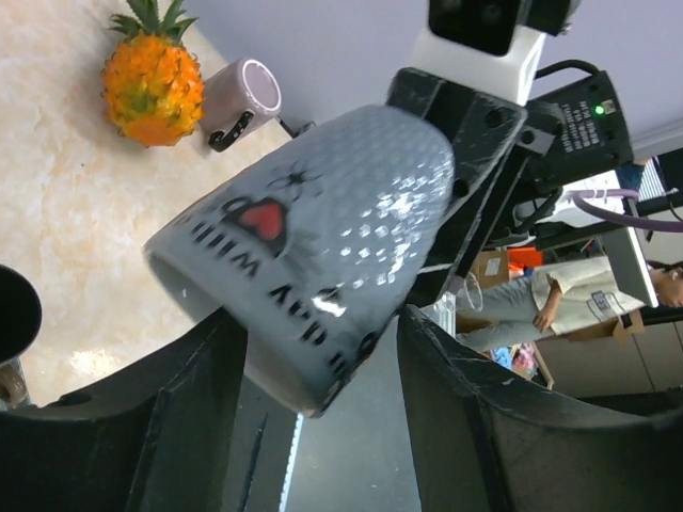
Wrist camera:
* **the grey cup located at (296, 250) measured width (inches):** 2.3
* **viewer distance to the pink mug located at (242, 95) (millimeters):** 566
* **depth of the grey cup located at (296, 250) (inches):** 4.7
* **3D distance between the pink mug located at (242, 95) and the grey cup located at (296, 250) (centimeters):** 49.6
